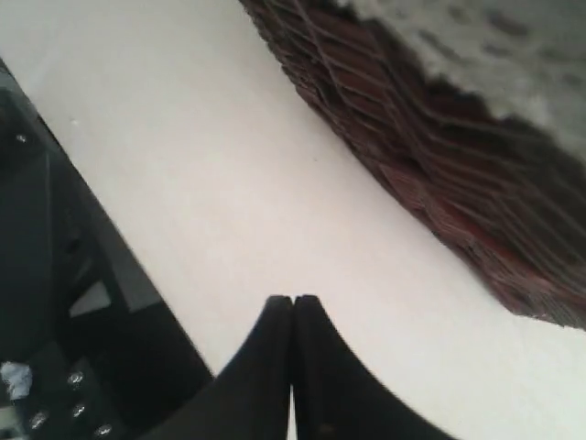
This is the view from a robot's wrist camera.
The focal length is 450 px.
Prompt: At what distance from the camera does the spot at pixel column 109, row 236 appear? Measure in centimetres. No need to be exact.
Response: 44 centimetres

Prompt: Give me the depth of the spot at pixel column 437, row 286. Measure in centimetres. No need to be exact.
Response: 34 centimetres

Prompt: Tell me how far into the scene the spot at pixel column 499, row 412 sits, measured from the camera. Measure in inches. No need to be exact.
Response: 12 inches

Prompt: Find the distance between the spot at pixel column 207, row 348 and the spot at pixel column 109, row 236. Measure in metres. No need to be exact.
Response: 0.15 metres

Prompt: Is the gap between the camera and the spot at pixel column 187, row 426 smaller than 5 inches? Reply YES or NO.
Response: YES

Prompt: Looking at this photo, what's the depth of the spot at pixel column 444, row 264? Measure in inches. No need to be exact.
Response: 14 inches

